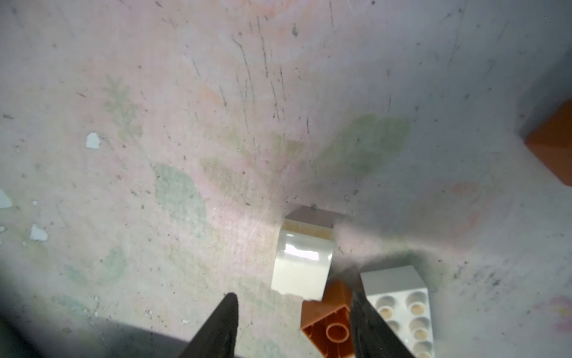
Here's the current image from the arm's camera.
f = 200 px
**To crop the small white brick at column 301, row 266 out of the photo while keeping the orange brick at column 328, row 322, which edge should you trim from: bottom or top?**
Top

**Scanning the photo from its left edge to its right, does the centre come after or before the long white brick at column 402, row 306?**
Before

